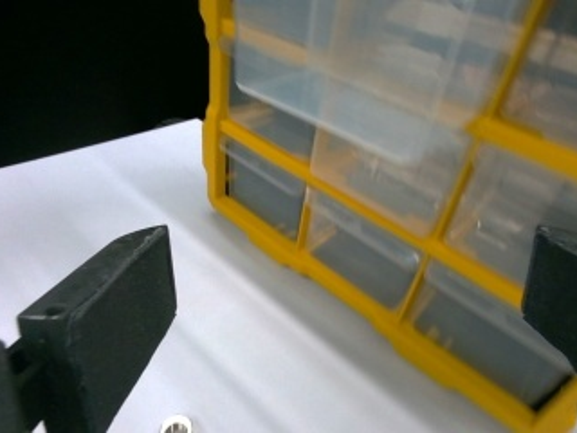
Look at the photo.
The surface at 143,184 and the surface at 101,363 sit about 18.2 in from each other.
The range from the camera to the surface at 186,329 is 13.3 in.
Of the surface at 143,184 and the surface at 381,381, the one in front from the camera's view is the surface at 381,381.
The surface at 431,264 is at a depth of 11.1 in.
The vector from the surface at 431,264 to the surface at 186,329 has a length of 8.2 in.
The distance between the lens and the surface at 101,363 is 2.7 in.
